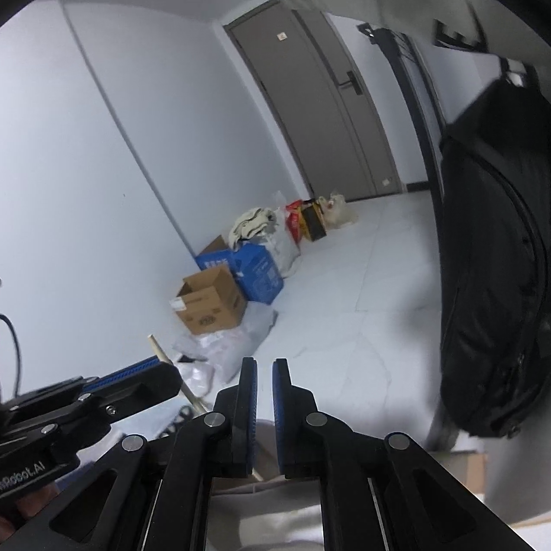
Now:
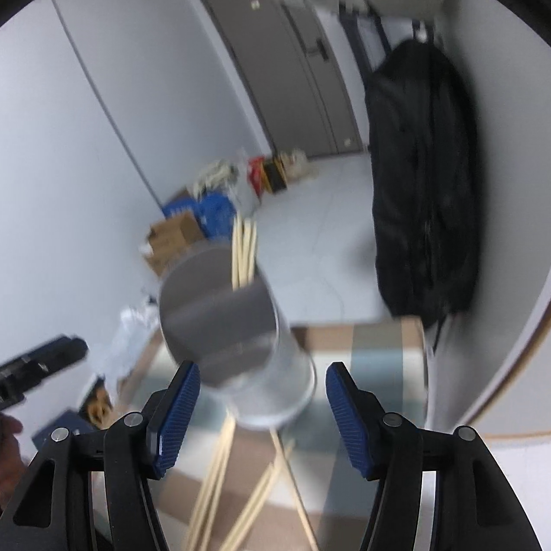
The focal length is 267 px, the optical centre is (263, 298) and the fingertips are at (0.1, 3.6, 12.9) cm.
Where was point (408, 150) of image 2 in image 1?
[524, 277]
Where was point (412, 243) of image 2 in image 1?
[496, 371]
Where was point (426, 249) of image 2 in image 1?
[509, 378]
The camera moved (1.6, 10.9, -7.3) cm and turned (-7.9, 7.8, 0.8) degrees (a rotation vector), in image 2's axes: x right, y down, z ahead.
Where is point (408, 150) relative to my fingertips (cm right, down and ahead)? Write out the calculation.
Same point in image 1: (524, 277)
Lens distortion: too large to triangulate
Depth by eye ≈ 20.8 cm
Right of the camera ≈ 14.5 cm
Down from the camera ≈ -14.8 cm
From the fingertips = (right, down, depth) − fingertips = (14.5, -14.8, 20.8) − (0.1, 3.6, 12.9) = (14.4, -18.4, 7.9) cm
Between the fingers? no
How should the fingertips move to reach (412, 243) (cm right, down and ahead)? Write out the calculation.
Same point in image 1: (496, 371)
Lens distortion: too large to triangulate
Depth by eye ≈ 29.3 cm
Right of the camera ≈ 18.7 cm
Down from the camera ≈ -6.9 cm
From the fingertips = (right, down, depth) − fingertips = (18.7, -6.9, 29.3) − (0.1, 3.6, 12.9) = (18.6, -10.5, 16.4) cm
Between the fingers? no
